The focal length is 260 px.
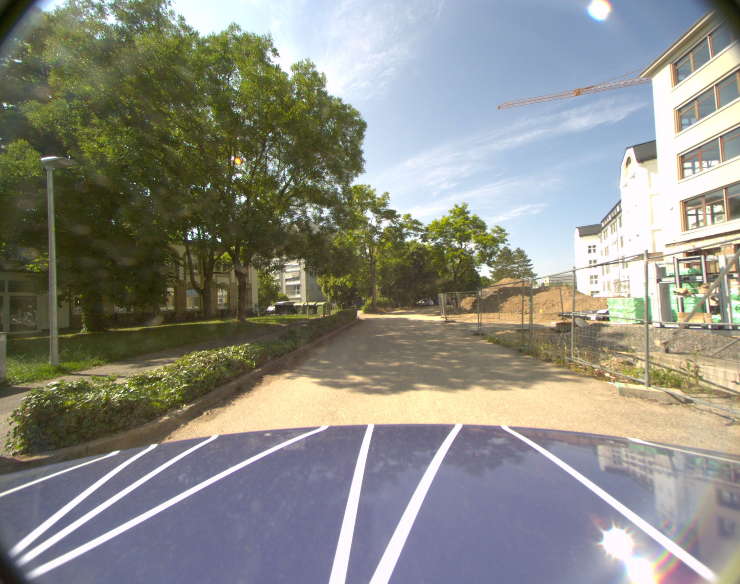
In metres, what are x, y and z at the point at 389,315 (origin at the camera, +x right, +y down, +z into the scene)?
(1.73, 1.99, 25.16)

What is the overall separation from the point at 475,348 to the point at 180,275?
26.8m

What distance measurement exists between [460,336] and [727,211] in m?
29.6

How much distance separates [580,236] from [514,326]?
74.7 meters

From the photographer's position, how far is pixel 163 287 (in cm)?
1456

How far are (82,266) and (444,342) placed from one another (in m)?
13.9

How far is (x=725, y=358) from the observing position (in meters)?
5.64

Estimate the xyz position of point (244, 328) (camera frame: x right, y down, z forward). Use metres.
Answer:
(-6.94, 1.81, 14.22)

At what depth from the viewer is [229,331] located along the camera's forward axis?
1325 cm

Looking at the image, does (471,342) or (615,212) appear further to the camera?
(615,212)

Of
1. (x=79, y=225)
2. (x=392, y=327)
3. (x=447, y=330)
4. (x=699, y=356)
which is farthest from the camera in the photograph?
(x=392, y=327)

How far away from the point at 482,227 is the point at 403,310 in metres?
12.9

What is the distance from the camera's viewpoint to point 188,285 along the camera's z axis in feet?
81.4

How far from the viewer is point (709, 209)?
21965 mm

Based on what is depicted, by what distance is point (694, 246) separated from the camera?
20.1m

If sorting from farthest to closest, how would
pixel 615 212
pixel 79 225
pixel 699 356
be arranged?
1. pixel 615 212
2. pixel 79 225
3. pixel 699 356

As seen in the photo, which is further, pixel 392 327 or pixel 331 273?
pixel 392 327

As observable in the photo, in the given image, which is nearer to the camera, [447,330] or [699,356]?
[699,356]

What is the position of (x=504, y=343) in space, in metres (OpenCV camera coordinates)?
(4.31, 1.58, 8.43)

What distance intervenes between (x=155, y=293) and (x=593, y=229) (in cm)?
8990

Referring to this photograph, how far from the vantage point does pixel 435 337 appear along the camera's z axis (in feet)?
35.8

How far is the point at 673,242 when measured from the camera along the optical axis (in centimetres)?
2157

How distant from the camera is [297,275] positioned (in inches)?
2321
